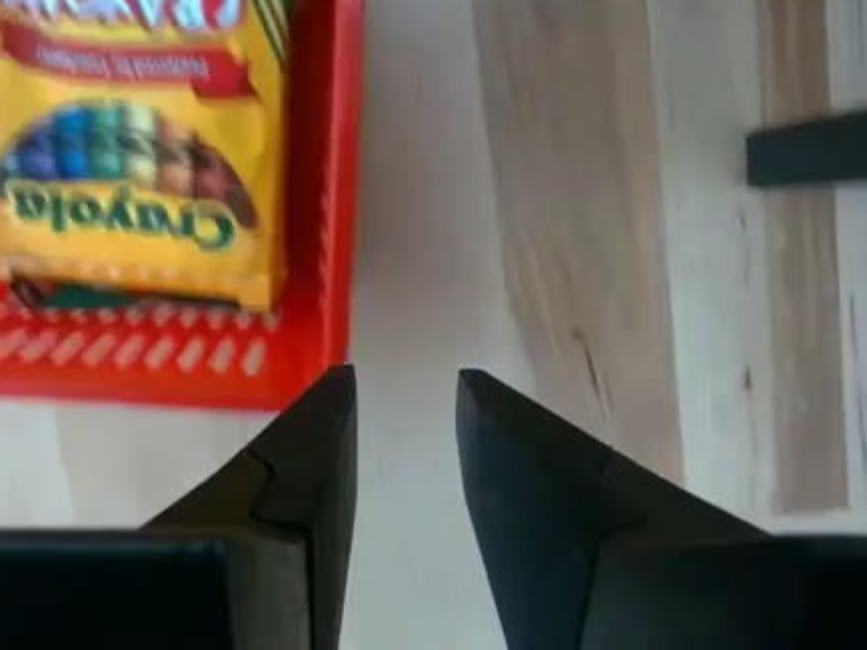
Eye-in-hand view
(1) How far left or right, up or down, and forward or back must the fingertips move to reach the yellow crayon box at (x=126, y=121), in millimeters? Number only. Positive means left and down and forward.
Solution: [+57, -43, +43]
